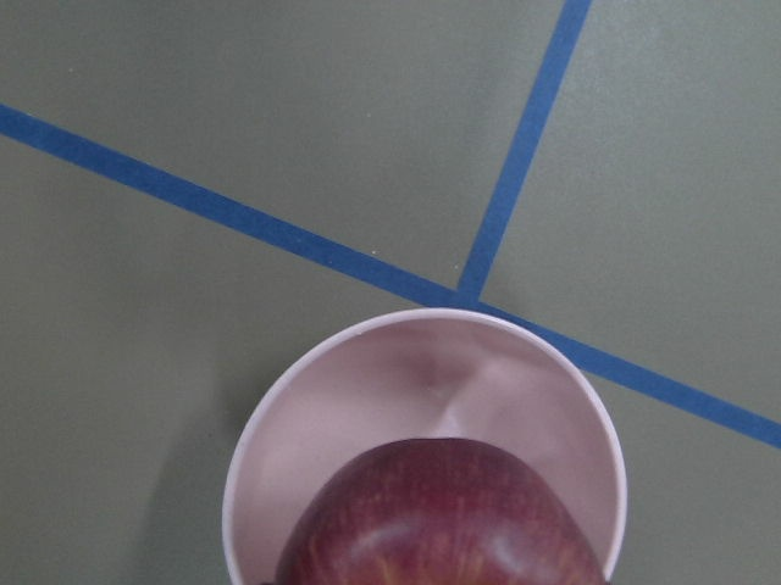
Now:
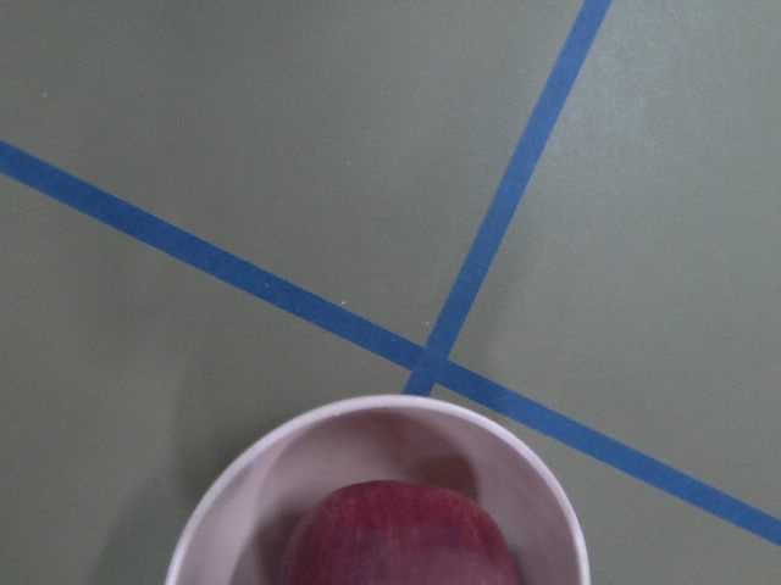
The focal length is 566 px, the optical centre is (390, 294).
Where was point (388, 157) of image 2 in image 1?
[407, 106]
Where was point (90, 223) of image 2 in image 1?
[126, 191]
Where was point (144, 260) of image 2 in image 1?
[180, 223]
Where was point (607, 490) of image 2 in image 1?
[641, 418]
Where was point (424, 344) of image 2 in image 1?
[454, 287]
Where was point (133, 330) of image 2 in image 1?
[175, 292]
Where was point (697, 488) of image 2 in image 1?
[729, 410]
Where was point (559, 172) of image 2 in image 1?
[576, 109]
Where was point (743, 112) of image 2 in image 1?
[757, 36]
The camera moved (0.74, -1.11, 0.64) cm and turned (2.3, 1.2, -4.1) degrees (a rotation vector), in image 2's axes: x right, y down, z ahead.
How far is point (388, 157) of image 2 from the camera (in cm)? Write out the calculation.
Same point in image 1: (407, 106)
Lens distortion: small
Without the rotation = (407, 106) rotated by (-2.3, -1.2, 4.1) degrees = (407, 132)
Shift in y = 132 - 157 = -25 px
Pixels from centre = 132 - 294 = -162 px
Depth = (focal length × move down - pixels from centre × move ahead) / shift = (566 × (-1.11) - (-162) × 0.64) / (-25) = (-628.26 - (-103.68)) / (-25) = -524.58 / (-25) = 21.0 cm
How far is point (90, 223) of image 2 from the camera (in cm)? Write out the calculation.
Same point in image 1: (126, 191)
Lens distortion: small
Without the rotation = (126, 191) rotated by (-2.3, -1.2, 4.1) degrees = (121, 194)
Shift in x = 121 - 90 = 31 px
Pixels from centre = 121 - 390 = -269 px
Depth = (focal length × move right - pixels from centre × move ahead) / shift = (566 × 0.74 - (-269) × 0.64) / 31 = (418.84 - (-172.16)) / 31 = 591 / 31 = 19.1 cm
